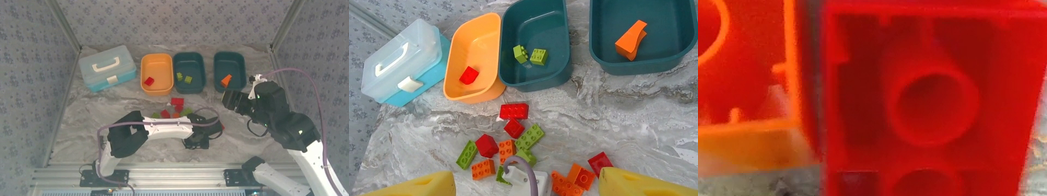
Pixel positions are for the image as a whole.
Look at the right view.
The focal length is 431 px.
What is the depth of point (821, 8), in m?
0.077
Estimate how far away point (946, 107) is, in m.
0.064
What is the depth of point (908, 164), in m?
0.064
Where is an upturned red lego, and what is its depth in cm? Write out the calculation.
Pixel: (932, 147)
Opposite edges: (825, 149), (1026, 151)
Span in the image = √((1026 - 825)² + (151 - 149)²) = 201 px
True span ≈ 2.8 cm
Distance from the camera = focal length · true span / span in the image = 431 · 2.8 / 201 = 6.0 cm
